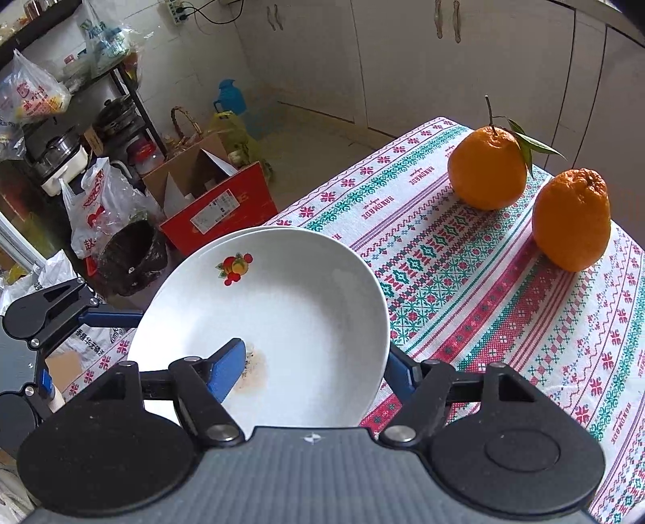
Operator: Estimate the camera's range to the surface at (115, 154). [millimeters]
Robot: Approx. 1123 millimeters
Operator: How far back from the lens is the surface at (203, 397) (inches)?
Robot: Approx. 3 inches
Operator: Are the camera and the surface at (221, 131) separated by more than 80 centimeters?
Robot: Yes
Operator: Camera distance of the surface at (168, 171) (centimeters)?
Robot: Approx. 88 centimeters
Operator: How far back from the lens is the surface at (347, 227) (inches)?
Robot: Approx. 11 inches
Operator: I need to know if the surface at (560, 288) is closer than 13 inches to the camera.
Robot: Yes
